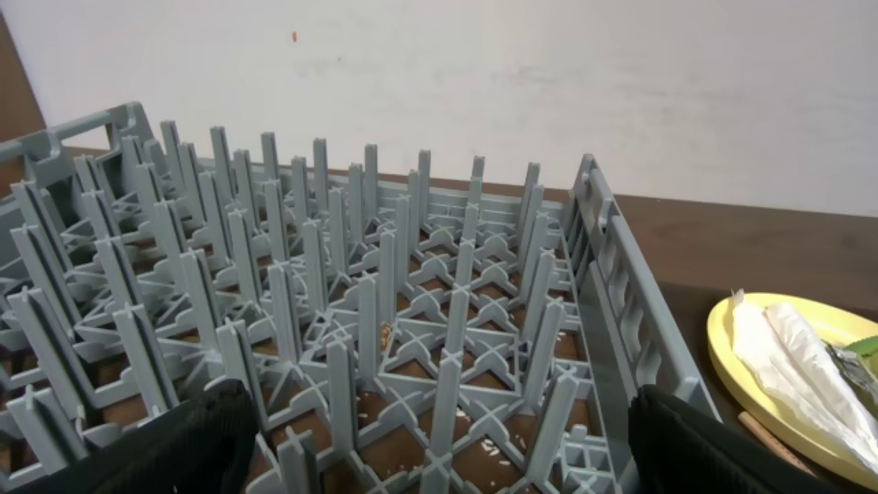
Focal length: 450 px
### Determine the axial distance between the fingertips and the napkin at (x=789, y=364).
7.3 inches.

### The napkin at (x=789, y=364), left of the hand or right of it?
Right.

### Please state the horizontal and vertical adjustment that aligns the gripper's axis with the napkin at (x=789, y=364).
10.1 inches to the right; 5.9 inches down.

